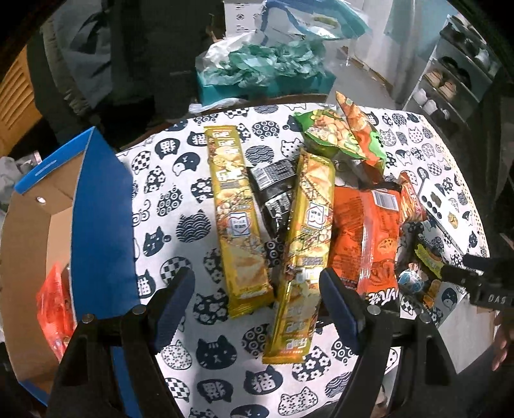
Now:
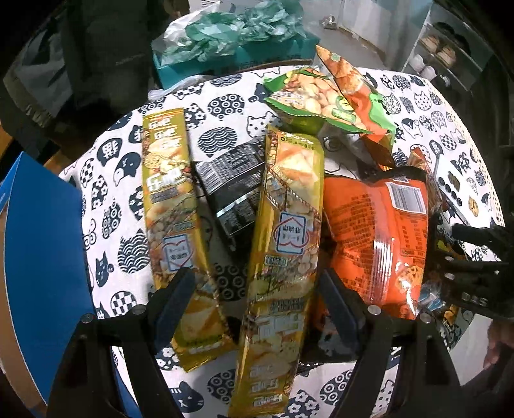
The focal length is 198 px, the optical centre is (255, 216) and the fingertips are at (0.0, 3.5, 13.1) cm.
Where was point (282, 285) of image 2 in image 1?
[310, 247]
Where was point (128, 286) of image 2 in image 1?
[185, 252]
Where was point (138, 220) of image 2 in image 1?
[199, 203]
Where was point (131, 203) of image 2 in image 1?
[193, 190]
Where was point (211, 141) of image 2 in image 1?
[255, 155]
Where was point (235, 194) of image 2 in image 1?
[279, 191]
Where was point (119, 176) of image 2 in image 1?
[180, 169]
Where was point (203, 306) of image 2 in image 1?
[254, 262]
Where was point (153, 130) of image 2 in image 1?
[217, 138]
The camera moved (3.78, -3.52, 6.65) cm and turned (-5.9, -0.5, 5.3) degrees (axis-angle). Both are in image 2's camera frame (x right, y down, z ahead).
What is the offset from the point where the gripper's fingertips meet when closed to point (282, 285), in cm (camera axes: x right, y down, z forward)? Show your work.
Same point in image 1: (310, 247)
Lens distortion: small
Corrected for the turn = (310, 247) rotated by (5.9, 0.5, -5.3) degrees = (313, 221)
Disparity in y = 221 − 285 = -64 px
Pixels from centre = 221 − 216 = 5 px
Depth = (focal length × move down − pixels from centre × move ahead) ÷ disparity = (198 × (-3.52) − 5 × 6.65) ÷ (-64) = (-696.96 − 33.25) ÷ (-64) = -730.21 ÷ (-64) = 11.4 cm
Right of the camera ≈ 1.7 cm
Down from the camera ≈ 4.2 cm
Offset = (right, down, depth) − fingertips = (1.7, 4.2, 11.4) − (0.0, 3.5, 13.1) = (1.7, 0.7, -1.7) cm
Between the fingers? yes
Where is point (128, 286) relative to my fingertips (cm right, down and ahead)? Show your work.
Same point in image 1: (185, 252)
Lens distortion: too large to triangulate
Estimated depth ≈ 13.7 cm
Right of the camera ≈ -10.9 cm
Down from the camera ≈ 6.0 cm
Offset = (right, down, depth) − fingertips = (-10.9, 6.0, 13.7) − (0.0, 3.5, 13.1) = (-10.9, 2.5, 0.6) cm
Between the fingers? no
